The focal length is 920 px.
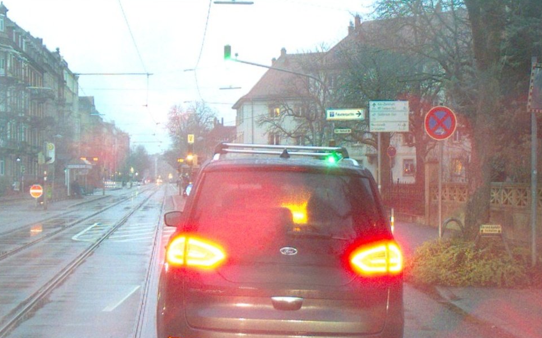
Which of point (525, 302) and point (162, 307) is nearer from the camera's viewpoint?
point (162, 307)

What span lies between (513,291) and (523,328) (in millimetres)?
3125

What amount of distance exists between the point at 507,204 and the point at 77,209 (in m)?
28.2

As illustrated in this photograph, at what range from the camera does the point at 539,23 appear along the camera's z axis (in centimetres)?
1937

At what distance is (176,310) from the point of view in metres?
6.11

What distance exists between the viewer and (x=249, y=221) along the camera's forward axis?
6185mm

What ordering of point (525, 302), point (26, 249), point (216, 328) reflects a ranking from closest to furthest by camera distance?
point (216, 328), point (525, 302), point (26, 249)

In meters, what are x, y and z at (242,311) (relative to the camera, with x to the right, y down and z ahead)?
(-0.19, 0.90, 6.08)

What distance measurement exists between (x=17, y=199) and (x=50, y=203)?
165 cm

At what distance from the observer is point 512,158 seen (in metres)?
26.6

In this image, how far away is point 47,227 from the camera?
46483 mm

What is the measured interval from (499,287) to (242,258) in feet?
27.8

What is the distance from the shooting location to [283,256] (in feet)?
20.1

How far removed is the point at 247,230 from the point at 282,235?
250mm

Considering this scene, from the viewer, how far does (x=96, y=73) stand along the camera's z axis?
153 feet

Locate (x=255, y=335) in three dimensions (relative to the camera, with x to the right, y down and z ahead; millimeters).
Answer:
(-105, 1056, 6074)

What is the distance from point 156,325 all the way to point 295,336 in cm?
93

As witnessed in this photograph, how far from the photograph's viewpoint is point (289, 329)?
19.9 ft

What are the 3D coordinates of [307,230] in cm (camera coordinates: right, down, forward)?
(25, 39, 622)

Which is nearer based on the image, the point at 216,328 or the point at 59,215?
the point at 216,328

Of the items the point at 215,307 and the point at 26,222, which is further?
the point at 26,222

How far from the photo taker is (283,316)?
239 inches

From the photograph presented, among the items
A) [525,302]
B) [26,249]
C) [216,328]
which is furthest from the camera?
[26,249]
